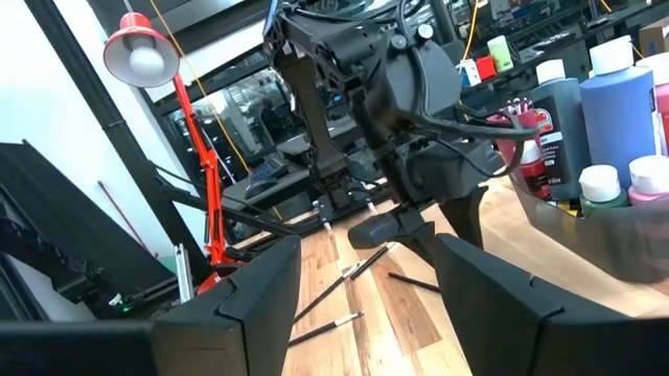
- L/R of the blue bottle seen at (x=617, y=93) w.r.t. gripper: Right
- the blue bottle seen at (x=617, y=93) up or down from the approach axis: Up
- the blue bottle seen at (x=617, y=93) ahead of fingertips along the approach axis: 196 mm
